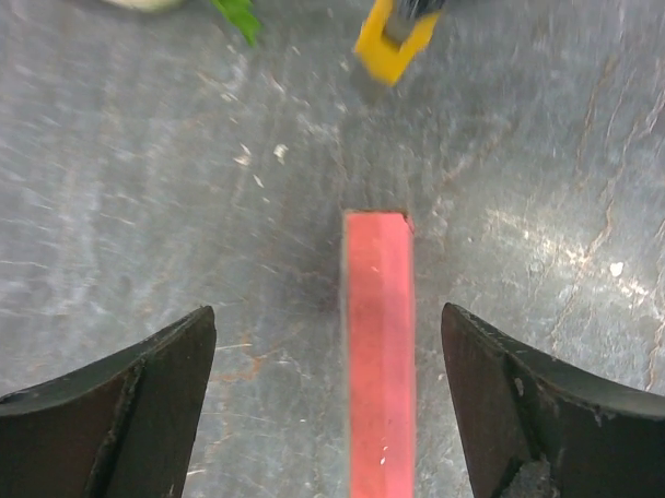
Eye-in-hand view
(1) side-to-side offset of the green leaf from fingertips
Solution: left: 4.8 cm
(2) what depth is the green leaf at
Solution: about 25.0 cm
